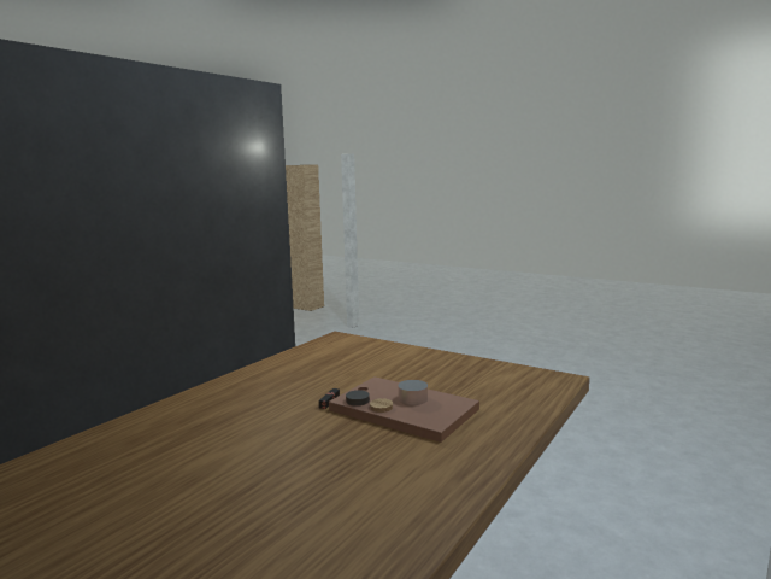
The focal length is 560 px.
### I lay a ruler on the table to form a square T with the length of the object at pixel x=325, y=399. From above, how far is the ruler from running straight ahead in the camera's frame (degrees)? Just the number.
70

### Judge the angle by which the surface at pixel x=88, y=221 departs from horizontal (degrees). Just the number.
90

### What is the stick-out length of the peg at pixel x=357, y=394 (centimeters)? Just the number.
1.1

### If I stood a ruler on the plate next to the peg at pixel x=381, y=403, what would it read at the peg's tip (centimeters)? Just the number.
0.7

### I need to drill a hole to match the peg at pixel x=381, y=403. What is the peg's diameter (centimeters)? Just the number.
3.5

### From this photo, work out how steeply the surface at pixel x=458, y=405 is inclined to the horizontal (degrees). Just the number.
0

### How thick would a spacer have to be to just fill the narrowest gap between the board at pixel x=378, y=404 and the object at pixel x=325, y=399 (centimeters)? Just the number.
0.7

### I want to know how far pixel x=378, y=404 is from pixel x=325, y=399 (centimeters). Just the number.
9.6

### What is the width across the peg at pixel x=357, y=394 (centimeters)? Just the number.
3.7

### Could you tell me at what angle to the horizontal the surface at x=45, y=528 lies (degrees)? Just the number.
0

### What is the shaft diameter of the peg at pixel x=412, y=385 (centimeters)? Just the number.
4.7

